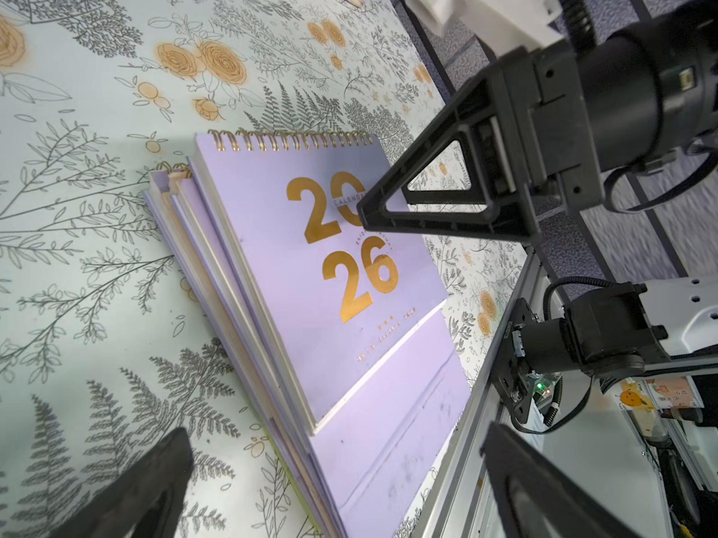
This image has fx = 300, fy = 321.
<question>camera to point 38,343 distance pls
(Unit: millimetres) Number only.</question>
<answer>121</answer>
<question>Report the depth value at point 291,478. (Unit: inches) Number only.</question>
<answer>7</answer>
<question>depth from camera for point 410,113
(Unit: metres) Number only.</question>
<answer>0.49</answer>
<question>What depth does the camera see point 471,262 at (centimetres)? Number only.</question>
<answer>45</answer>
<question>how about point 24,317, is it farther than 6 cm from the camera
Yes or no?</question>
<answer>Yes</answer>
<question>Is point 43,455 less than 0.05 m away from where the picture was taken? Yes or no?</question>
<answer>No</answer>
